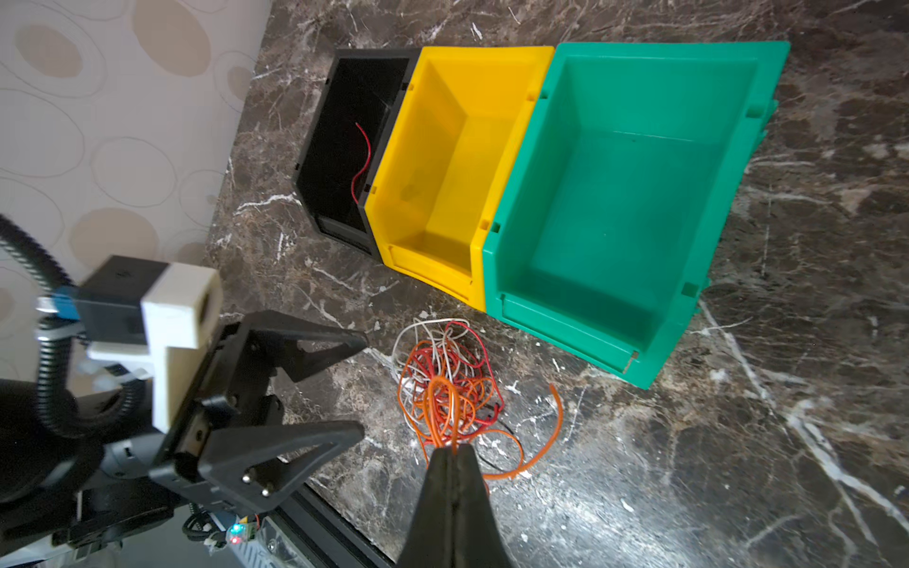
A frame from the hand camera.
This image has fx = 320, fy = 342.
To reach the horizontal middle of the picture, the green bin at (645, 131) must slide left.
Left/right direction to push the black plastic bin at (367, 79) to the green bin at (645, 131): right.
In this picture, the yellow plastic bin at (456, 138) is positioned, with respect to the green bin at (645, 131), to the left.
